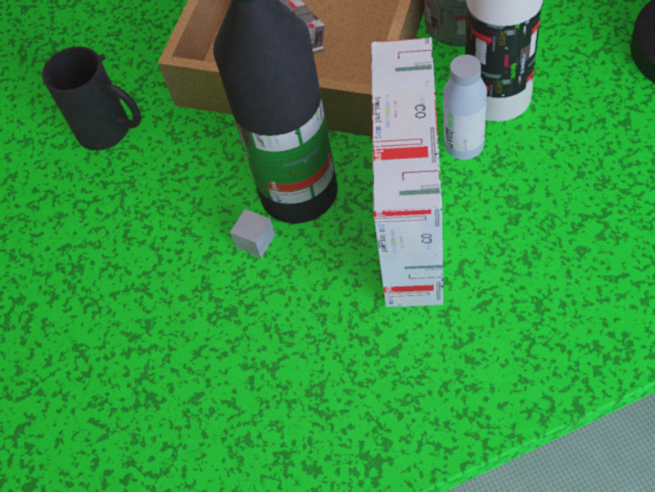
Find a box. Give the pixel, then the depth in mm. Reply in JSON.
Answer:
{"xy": [407, 172], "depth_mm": 783}

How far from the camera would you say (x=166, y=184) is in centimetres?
103.0

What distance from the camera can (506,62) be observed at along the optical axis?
93.9 centimetres

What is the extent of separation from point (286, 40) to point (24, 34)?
55.3cm

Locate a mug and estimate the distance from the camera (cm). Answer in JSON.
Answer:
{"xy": [91, 101], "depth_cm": 99.9}

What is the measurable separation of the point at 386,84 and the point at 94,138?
387 mm

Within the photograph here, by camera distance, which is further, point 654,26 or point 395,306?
point 654,26

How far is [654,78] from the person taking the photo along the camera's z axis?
101.2 cm

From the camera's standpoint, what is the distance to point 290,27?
0.779 meters

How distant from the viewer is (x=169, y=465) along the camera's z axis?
0.859 meters

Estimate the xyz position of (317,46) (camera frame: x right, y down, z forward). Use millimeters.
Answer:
(-12, -241, 1094)

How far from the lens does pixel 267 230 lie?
0.954 meters

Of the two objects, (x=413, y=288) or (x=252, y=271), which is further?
(x=252, y=271)

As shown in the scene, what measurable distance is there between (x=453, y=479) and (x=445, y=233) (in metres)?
0.261

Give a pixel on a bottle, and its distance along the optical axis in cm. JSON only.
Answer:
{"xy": [464, 108], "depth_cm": 92.6}

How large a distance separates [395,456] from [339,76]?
1.528 feet

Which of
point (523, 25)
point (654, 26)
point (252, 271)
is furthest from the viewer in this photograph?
point (654, 26)

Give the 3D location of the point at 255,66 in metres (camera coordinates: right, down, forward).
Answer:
(-0.062, -0.154, 0.778)

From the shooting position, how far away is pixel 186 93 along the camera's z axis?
106.0 cm

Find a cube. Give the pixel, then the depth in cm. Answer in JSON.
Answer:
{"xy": [252, 233], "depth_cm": 94.5}

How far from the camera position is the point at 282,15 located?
0.771m
